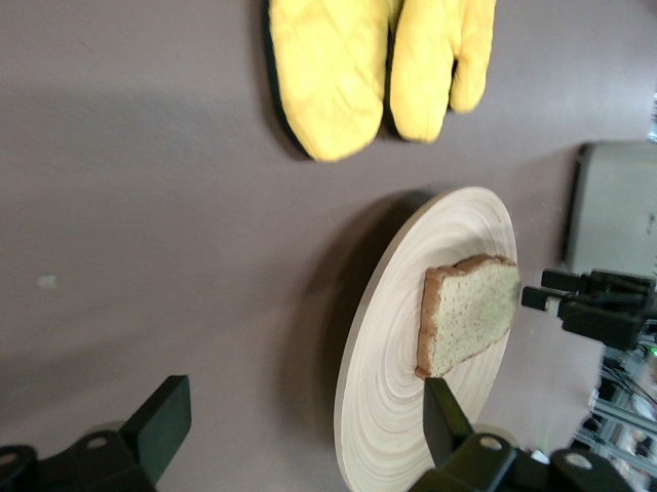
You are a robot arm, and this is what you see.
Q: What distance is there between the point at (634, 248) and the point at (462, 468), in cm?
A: About 74 cm.
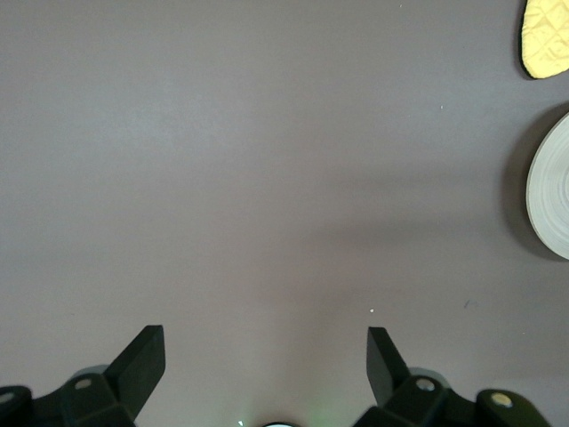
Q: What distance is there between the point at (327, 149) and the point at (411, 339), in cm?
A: About 41 cm.
